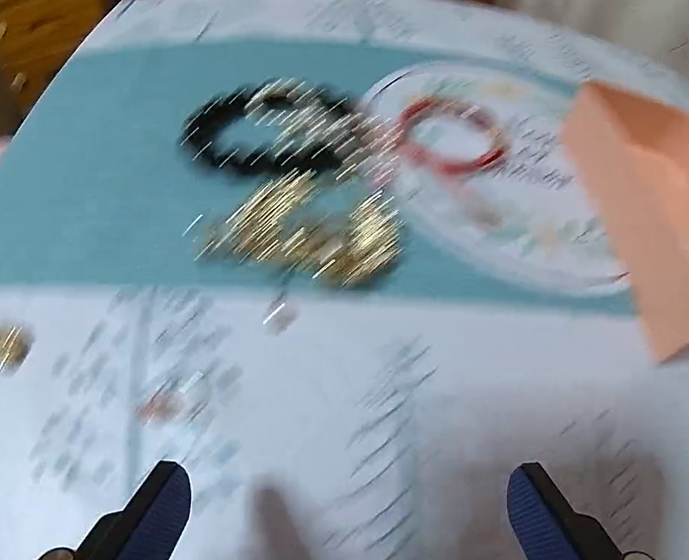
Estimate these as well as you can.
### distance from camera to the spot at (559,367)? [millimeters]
180 millimeters

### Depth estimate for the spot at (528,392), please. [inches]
6.8 inches

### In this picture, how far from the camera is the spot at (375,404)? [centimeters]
16.5 centimeters

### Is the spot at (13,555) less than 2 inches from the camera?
no

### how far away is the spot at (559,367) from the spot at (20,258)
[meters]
0.263 meters

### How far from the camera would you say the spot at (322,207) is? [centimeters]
21.6 centimeters

